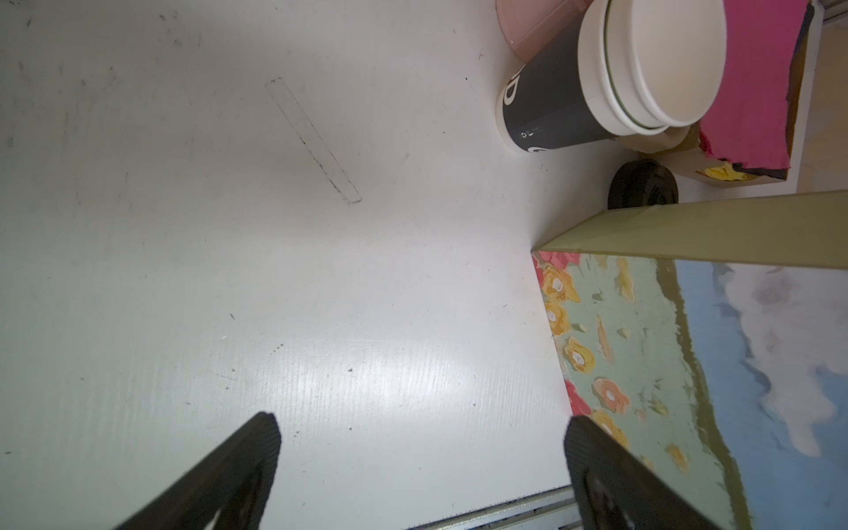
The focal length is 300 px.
Q1. Determine the lateral and vertical displacement of the end effector required to align it with the loose black lid in the gripper's own frame.
A1. 0.236 meters to the right / 0.020 meters up

